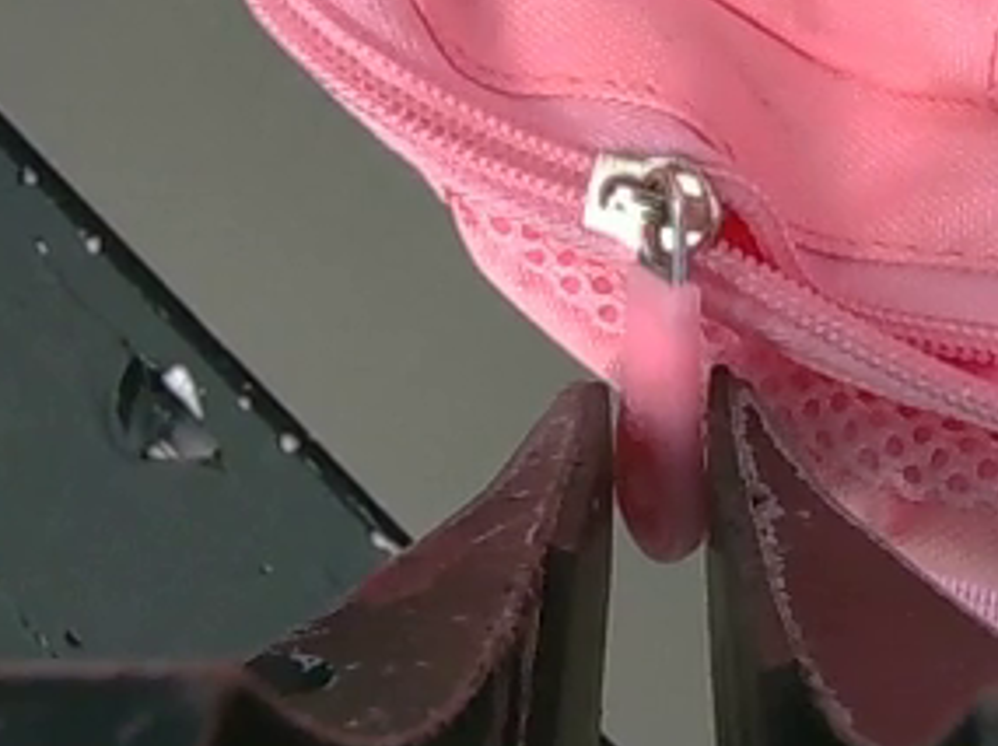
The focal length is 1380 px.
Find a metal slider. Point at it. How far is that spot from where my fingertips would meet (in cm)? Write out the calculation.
Where the fingertips would meet: pixel (662, 408), depth ≈ 14.9 cm
Metal slider: pixel (653, 215), depth ≈ 13.2 cm
Ahead = object depth − fingertip depth = 13.2 − 14.9 = -1.7 cm
Right of the fingertips ≈ -0.1 cm
Down from the fingertips ≈ -2.1 cm
Straight-line distance = √(ahead² + right² + down²) = √((-1.7)² + (-0.1)² + (-2.1)²) = 2.7 cm
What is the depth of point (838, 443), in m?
0.152
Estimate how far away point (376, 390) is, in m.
0.219
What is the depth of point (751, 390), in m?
0.138
